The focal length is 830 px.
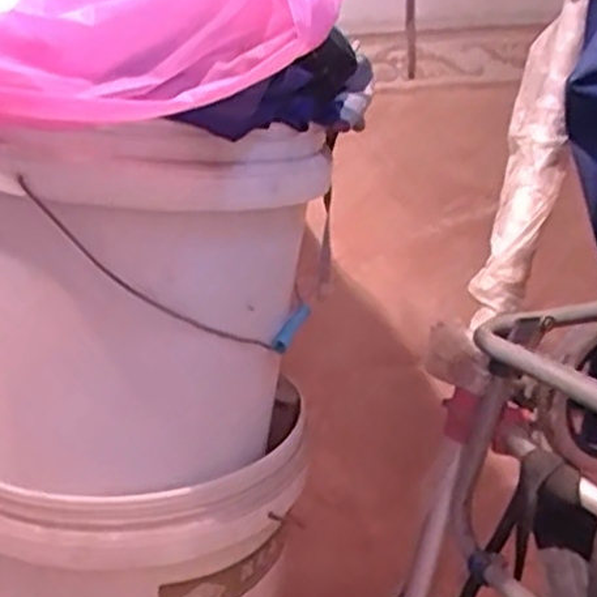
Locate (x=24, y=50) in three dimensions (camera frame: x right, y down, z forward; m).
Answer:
(-0.156, -0.141, 0.469)

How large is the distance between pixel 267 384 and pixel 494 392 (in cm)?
18.8

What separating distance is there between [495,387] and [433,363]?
6.4 cm

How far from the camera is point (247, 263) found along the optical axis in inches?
23.65

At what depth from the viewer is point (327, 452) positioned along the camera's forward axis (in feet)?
3.311

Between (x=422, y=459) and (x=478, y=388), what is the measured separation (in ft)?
0.921

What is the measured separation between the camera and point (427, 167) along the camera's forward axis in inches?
34.37

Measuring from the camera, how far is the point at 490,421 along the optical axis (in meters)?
0.677

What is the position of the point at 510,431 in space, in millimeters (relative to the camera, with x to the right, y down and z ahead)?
(169, 106, 668)

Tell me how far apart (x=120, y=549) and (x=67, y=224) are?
0.814 feet

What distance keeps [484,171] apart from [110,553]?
1.714 ft

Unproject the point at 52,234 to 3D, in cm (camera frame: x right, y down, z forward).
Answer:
(-15.2, -4.0, 50.8)

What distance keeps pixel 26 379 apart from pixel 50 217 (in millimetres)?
137

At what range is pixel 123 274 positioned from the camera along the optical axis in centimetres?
51.7

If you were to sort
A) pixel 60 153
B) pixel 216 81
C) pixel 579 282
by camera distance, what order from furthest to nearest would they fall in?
pixel 579 282 > pixel 60 153 > pixel 216 81

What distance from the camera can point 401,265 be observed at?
3.052ft

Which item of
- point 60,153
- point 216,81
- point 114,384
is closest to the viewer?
point 216,81

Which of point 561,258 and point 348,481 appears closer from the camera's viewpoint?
point 561,258

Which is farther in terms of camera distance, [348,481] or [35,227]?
[348,481]

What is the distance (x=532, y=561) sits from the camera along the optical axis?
0.627 m

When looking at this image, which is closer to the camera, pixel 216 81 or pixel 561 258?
pixel 216 81

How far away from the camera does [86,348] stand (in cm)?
55.1

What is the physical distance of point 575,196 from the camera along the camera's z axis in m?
0.702
